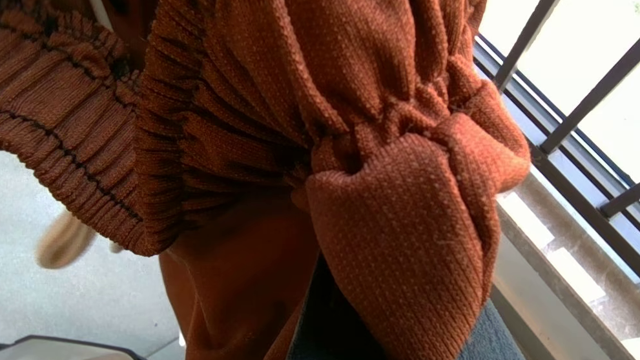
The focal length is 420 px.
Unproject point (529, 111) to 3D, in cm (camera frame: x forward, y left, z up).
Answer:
(64.3, -33.3, 10.8)

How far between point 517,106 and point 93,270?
2.924ft

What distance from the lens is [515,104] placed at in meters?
0.641

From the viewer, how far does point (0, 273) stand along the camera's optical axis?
0.912 metres

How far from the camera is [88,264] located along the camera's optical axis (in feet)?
2.988

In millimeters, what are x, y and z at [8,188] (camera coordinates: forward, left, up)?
(1024, 734, -22)

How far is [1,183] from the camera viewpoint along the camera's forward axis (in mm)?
1033

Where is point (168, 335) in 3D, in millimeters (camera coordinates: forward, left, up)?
(832, 300, -309)

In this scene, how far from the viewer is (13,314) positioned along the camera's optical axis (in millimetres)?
865

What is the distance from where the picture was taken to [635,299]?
0.572 m

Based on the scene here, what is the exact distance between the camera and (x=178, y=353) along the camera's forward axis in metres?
0.809

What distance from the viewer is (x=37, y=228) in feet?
3.164

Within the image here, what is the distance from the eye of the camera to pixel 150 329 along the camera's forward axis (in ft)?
2.758
